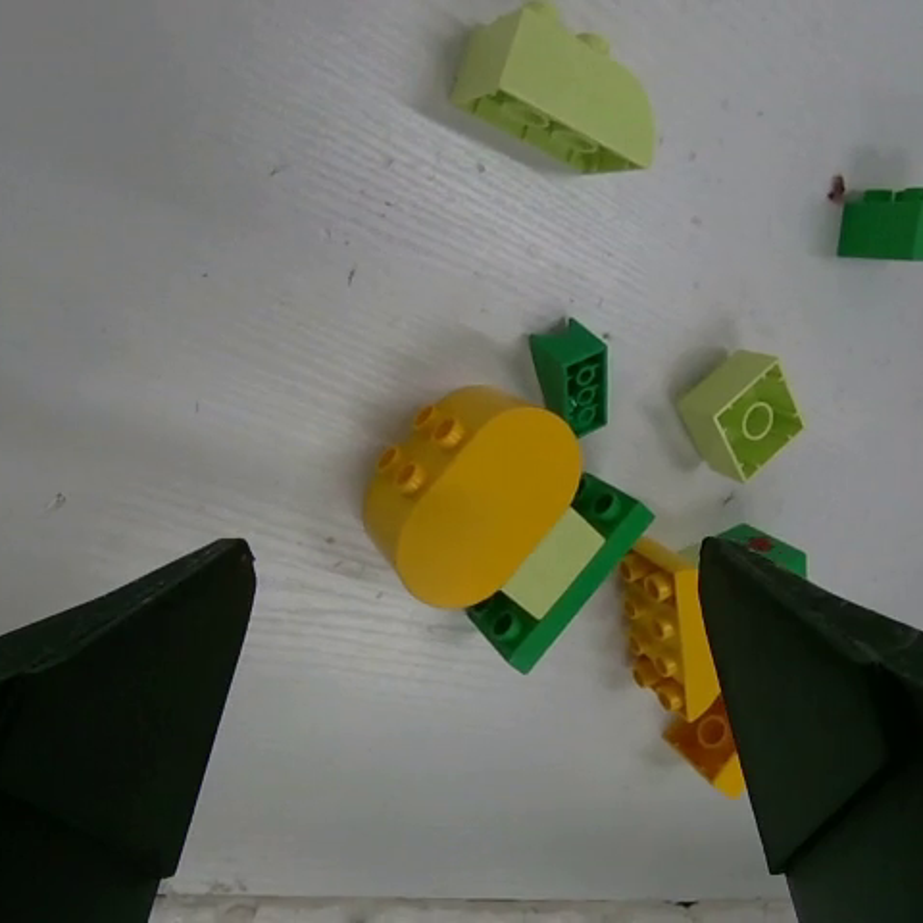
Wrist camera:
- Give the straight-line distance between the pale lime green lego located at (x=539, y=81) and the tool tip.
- From the fingertips, the distance to the pale lime green lego located at (x=539, y=81) comes to 113 millimetres.
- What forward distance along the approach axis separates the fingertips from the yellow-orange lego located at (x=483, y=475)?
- The axial distance from the jaws to the yellow-orange lego located at (x=483, y=475) is 45 millimetres.
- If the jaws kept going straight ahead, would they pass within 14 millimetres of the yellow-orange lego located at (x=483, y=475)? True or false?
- False
